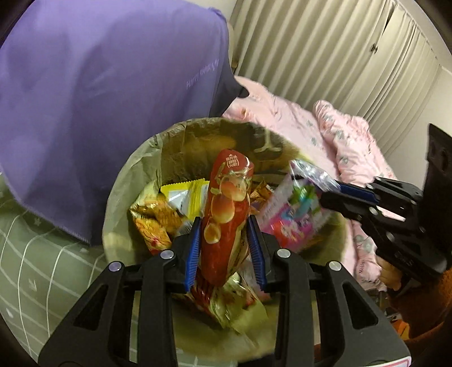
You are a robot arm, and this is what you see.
Operator: Width of the red snack packet @ (223, 242) please.
1) 5.3 cm
2) 2.7 cm
Robot: 2
Operator: What's the range from the camera to the red snack packet @ (223, 242)?
1) 10.3 cm
2) 17.3 cm
3) 6.1 cm
Robot: 1
Operator: At what distance from the camera does the yellow-green trash bag @ (182, 153) appear?
1) 18.0 cm
2) 28.0 cm
Robot: 1
